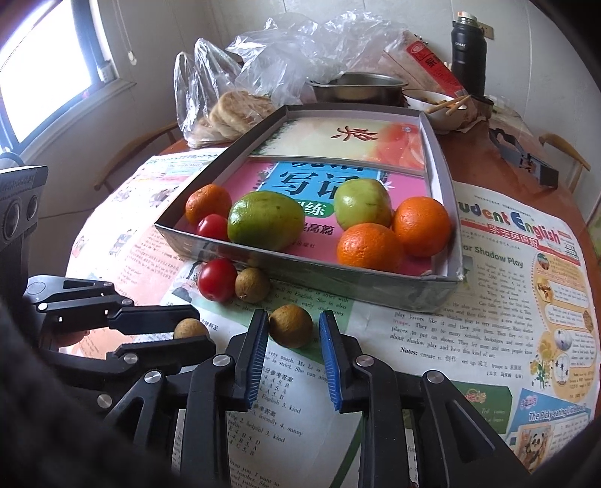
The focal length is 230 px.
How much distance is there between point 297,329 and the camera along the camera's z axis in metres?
0.117

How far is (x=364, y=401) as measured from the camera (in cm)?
6.6

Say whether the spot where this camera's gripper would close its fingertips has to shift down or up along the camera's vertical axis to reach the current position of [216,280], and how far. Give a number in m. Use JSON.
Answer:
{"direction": "up", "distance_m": 0.021}

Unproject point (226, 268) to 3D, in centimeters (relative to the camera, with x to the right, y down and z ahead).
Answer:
(-4.7, 0.8, 15.1)

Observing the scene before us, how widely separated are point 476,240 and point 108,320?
0.275 m

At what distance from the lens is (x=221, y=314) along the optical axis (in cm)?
15.3

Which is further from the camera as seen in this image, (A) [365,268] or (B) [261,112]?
(B) [261,112]

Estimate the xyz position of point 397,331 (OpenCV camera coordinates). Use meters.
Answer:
(0.061, 0.045, 0.126)

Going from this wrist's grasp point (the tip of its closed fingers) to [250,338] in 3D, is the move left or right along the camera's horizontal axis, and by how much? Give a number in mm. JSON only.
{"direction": "left", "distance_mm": 20}

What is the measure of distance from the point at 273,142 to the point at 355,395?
0.287 metres

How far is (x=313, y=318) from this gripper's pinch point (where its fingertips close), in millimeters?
16

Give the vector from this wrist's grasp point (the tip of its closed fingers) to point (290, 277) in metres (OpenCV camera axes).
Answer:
(-0.005, -0.023, 0.018)

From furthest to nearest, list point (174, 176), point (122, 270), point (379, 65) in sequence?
point (379, 65), point (174, 176), point (122, 270)

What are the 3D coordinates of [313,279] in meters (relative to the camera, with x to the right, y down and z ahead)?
(0.011, 0.014, 0.137)

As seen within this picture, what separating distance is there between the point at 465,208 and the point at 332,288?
161mm

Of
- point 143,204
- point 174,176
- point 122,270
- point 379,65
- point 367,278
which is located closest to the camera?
point 367,278

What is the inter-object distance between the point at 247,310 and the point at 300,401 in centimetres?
7.0

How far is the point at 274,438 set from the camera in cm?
9.7

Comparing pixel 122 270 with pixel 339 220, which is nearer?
pixel 339 220

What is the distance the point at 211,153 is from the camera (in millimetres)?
339

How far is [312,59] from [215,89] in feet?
0.517

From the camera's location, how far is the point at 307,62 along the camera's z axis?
25.1 centimetres

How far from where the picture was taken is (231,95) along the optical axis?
12.01 inches

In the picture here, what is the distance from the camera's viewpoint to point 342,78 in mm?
365

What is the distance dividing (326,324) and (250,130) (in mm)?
266

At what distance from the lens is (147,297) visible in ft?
0.569

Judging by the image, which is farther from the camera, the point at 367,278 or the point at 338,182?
the point at 338,182
